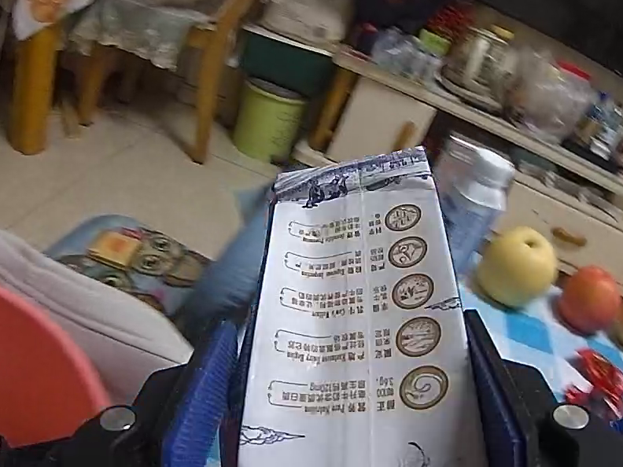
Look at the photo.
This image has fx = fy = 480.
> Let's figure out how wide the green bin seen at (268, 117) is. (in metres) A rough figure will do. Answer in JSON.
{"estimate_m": 0.2}
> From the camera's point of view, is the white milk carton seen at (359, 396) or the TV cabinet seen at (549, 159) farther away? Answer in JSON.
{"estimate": "TV cabinet"}
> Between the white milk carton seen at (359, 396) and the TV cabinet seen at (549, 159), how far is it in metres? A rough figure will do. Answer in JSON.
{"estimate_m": 1.5}
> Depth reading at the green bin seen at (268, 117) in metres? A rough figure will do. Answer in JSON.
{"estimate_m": 1.5}
